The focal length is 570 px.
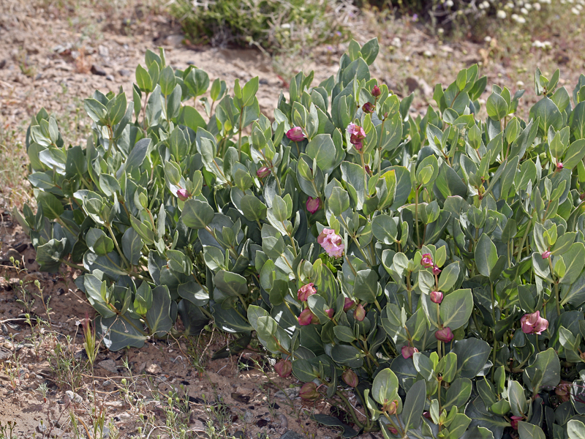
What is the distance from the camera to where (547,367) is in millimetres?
1658

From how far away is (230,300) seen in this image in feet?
6.83

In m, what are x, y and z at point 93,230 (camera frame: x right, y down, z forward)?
(-0.76, 0.04, 2.18)

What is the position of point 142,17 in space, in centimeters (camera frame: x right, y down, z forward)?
(-137, -184, 518)

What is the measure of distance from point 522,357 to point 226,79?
11.1 ft

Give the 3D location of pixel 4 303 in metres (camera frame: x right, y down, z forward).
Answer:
(-1.27, 0.37, 2.51)

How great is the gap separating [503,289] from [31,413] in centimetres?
171

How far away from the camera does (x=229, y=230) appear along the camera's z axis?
78.9 inches

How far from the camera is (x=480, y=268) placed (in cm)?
178

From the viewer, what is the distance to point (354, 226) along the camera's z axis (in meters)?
1.84

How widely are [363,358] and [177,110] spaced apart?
4.67 feet

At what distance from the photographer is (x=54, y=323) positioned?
243 cm

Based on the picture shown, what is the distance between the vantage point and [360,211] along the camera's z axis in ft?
7.32

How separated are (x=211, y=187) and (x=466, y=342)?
120 cm

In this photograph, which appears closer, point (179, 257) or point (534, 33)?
point (179, 257)

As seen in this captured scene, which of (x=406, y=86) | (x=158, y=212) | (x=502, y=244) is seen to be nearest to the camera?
(x=502, y=244)

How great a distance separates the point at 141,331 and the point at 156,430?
372 millimetres

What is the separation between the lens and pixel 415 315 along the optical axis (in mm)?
1662

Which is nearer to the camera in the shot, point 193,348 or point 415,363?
point 415,363

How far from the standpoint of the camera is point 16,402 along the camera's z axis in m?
2.08

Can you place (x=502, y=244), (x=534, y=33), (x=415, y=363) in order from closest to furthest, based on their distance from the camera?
(x=415, y=363)
(x=502, y=244)
(x=534, y=33)

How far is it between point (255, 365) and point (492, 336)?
0.93m

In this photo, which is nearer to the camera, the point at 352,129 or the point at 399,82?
the point at 352,129
